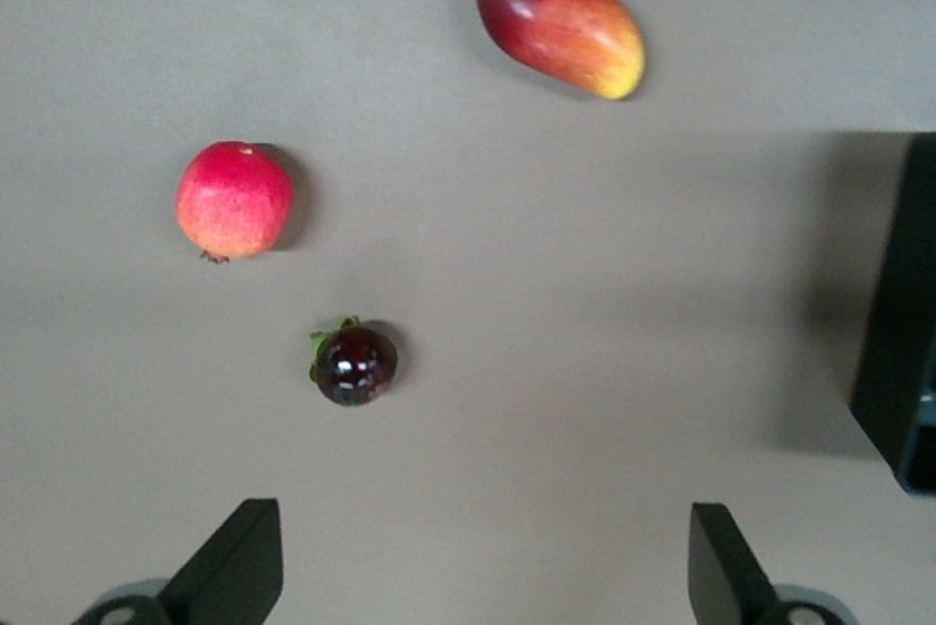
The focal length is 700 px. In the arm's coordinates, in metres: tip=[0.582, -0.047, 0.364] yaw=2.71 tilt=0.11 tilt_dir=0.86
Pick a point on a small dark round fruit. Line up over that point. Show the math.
Small dark round fruit: at (353, 359)
Going straight down, the gripper lands at: (529, 264)
Offset right in the image: about -0.127 m
Offset up in the image: about -0.059 m
Image right, in the arm's axes = (cos(yaw), sin(yaw)) = (cos(2.71), sin(2.71)) = (-0.908, 0.418)
Image up, in the arm's axes = (-sin(yaw), cos(yaw)) = (-0.418, -0.908)
Move = offset right * image right + offset up * image up = -0.127 * (-0.908, 0.418) + (-0.059) * (-0.418, -0.908) = (0.140, 0.000) m
Goal = tip + move = (0.582, -0.047) + (0.140, 0.000) = (0.722, -0.047) m
Distance to move = sqrt(0.140^2 + 0.000^2) = 0.140 m
Lined up before moving (within 0.02 m)? 0.140 >= 0.02, so no
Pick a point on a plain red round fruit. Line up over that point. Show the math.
Plain red round fruit: at (233, 196)
Going straight down, the gripper lands at: (529, 264)
Offset right in the image: about -0.192 m
Offset up in the image: about 0.060 m
Image right, in the arm's axes = (cos(yaw), sin(yaw)) = (cos(2.71), sin(2.71)) = (-0.908, 0.418)
Image up, in the arm's axes = (-sin(yaw), cos(yaw)) = (-0.418, -0.908)
Move = offset right * image right + offset up * image up = -0.192 * (-0.908, 0.418) + 0.060 * (-0.418, -0.908) = (0.149, -0.135) m
Goal = tip + move = (0.582, -0.047) + (0.149, -0.135) = (0.731, -0.182) m
Distance to move = sqrt(0.149^2 + (-0.135)^2) = 0.201 m
Lined up before moving (within 0.02 m)? 0.201 >= 0.02, so no
